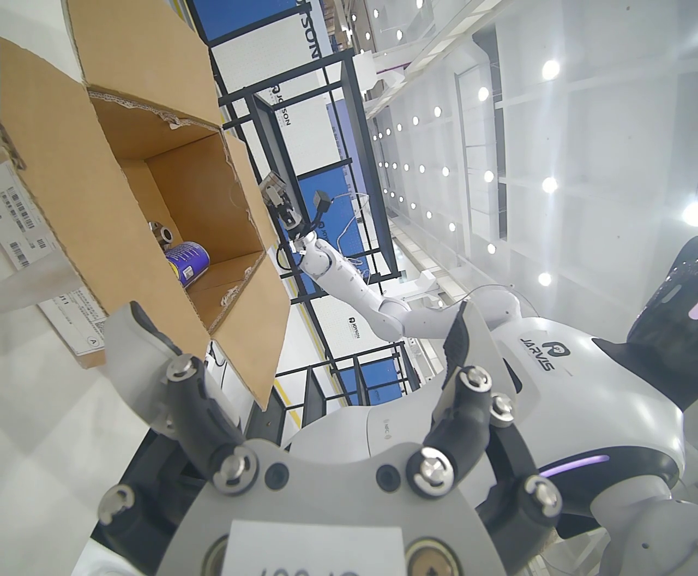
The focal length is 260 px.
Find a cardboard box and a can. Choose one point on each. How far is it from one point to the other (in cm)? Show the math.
Cardboard box: at (137, 165), depth: about 43.5 cm
Can: at (187, 258), depth: about 41.4 cm
Difference across the image: about 19.9 cm
Depth difference = 43.5 - 41.4 = 2.1 cm
Distance = sqrt(difference across the image^2 + depth difference^2) = sqrt(19.9^2 + 2.1^2) = 20.0 cm
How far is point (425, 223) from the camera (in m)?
6.938
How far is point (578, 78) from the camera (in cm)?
331.1
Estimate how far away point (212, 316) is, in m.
0.300
